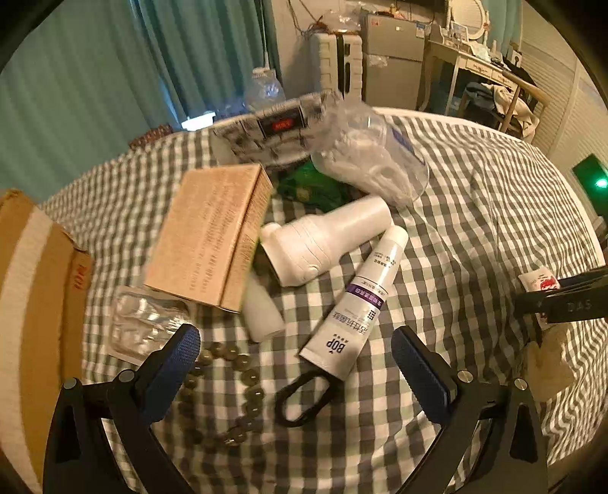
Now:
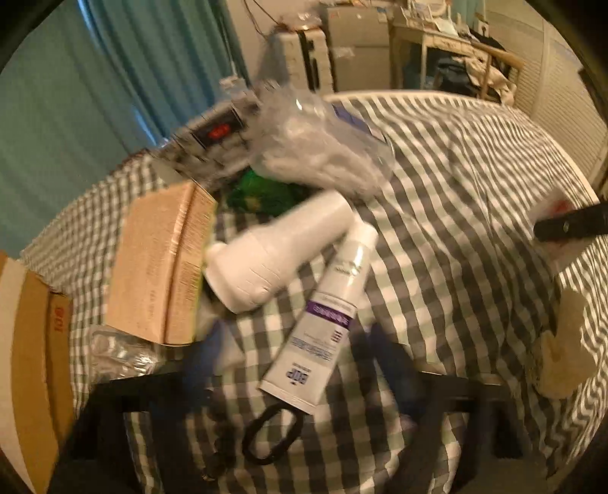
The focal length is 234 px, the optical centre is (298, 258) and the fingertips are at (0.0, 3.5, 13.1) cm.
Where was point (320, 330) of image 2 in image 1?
[358, 308]
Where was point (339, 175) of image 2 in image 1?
[385, 184]
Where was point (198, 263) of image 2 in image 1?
[254, 238]
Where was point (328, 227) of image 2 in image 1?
[370, 225]
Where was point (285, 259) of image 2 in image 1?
[334, 246]
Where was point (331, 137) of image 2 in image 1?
[387, 152]
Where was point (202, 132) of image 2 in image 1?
[267, 121]
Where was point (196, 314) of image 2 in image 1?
[246, 284]
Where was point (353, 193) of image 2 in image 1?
[391, 200]
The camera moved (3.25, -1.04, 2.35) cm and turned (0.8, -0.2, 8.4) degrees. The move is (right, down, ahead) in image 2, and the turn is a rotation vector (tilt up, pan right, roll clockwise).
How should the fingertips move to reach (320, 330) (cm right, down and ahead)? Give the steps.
Same point in image 1: (358, 308)
Lens distortion: small
With the camera's turn undone = (358, 308) rotated by (-0.8, 0.2, -8.4) degrees = (366, 302)
Shift in x = 366 - 320 = 46 px
Pixels from centre = 366 - 298 = 68 px
Depth = (focal length * move right - pixels from centre * move ahead) / shift = (234 * 3.25 - 68 * 2.35) / 46 = (760.5 - 159.8) / 46 = 600.7 / 46 = 13.1 cm
Right of the camera ≈ 1.2 cm
Down from the camera ≈ 4.2 cm
From the fingertips = (right, down, depth) - fingertips = (1.2, 4.2, 13.1) - (0.0, 3.5, 13.1) = (1.2, 0.7, 0.0) cm
Is that point where the fingertips would close? yes
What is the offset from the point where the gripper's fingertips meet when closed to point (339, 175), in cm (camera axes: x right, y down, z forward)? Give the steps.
Same point in image 1: (385, 184)
Lens distortion: too large to triangulate
Estimated depth ≈ 14.7 cm
Right of the camera ≈ 2.7 cm
Down from the camera ≈ -5.5 cm
From the fingertips = (right, down, depth) - fingertips = (2.7, -5.5, 14.7) - (0.0, 3.5, 13.1) = (2.7, -9.0, 1.6) cm
Is that point where the fingertips would close? no
